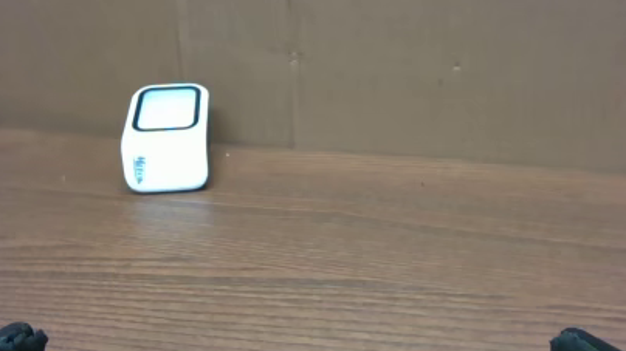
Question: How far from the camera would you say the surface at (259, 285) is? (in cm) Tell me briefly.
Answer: In camera coordinates, the surface at (259, 285) has a depth of 40.6 cm.

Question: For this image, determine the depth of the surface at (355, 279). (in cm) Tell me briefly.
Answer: The surface at (355, 279) sits 41.2 cm from the camera.

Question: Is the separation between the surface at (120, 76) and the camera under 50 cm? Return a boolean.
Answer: false

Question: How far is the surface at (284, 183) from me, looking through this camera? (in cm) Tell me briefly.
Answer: From the viewpoint of this photo, the surface at (284, 183) is 56.7 cm away.

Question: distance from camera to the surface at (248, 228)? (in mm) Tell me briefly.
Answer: Relative to the camera, the surface at (248, 228) sits at a depth of 483 mm.

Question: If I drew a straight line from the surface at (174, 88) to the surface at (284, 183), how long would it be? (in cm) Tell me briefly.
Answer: The distance from the surface at (174, 88) to the surface at (284, 183) is 17.6 cm.

